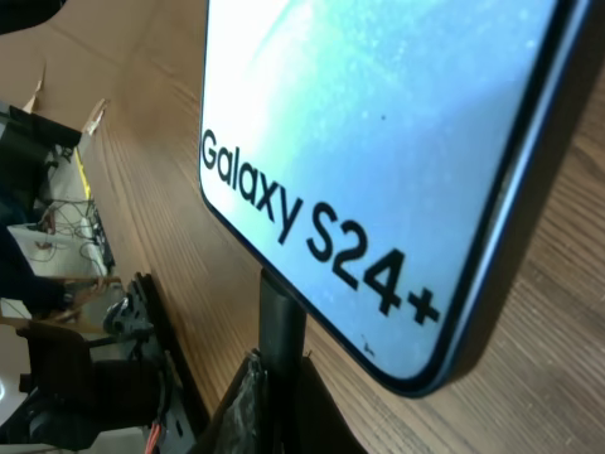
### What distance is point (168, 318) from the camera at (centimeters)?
Point (168, 318) sits 47.0 centimetres from the camera.

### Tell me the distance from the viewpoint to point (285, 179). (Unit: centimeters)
From the viewpoint of this photo, point (285, 179) is 6.4 centimetres away.

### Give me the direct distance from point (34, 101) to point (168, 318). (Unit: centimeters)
The straight-line distance between point (34, 101) and point (168, 318) is 52.9 centimetres.

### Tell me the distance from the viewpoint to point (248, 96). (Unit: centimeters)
The depth of point (248, 96) is 7.2 centimetres.

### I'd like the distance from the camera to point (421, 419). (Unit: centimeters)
The distance between the lens and point (421, 419) is 26.4 centimetres.

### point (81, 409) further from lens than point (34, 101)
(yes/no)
no

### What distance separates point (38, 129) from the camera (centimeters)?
Point (38, 129) has a depth from the camera of 344.3 centimetres.

